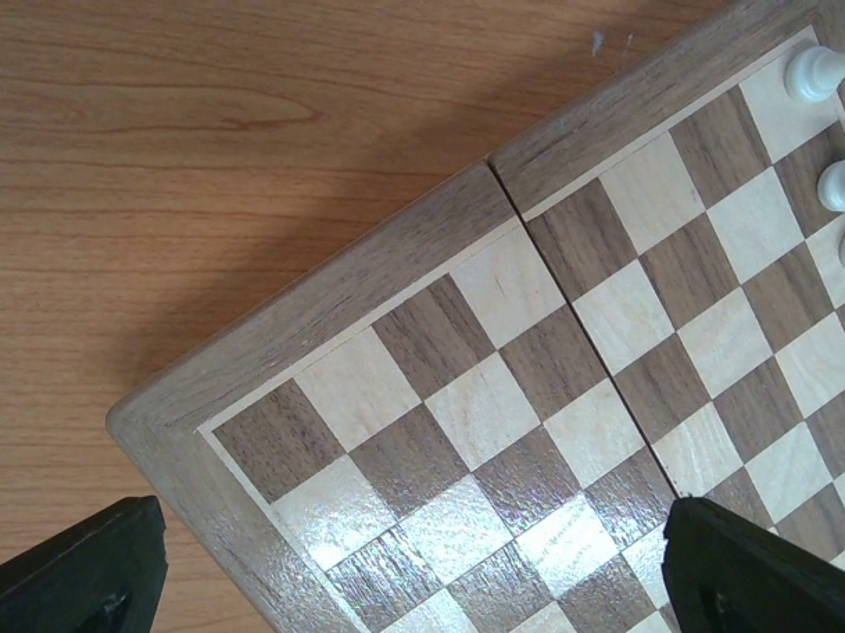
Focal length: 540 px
[request] lateral offset of the white pawn located at (840, 181) from the end effector's fingertips. Report lengths in cm. Return JSON. Positive means left.
[reply] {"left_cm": -14.7}
[request] how far r the fingers from the small cream-white turned rook located at (815, 72)
Report lengths in cm. Return JSON.
[reply] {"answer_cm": 20.3}
[request] How far is the white pawn located at (840, 181) beyond where the jaws currently end, along the gripper axis? Report lengths in cm. Return JSON.
[reply] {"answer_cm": 12.0}
[request] how much up/down does the arm need to go, in the end effector's frame, to face the white pawn located at (840, 181) straight on
Report lengths in cm. Return JSON. Count up as positive.
[reply] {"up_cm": 4.2}
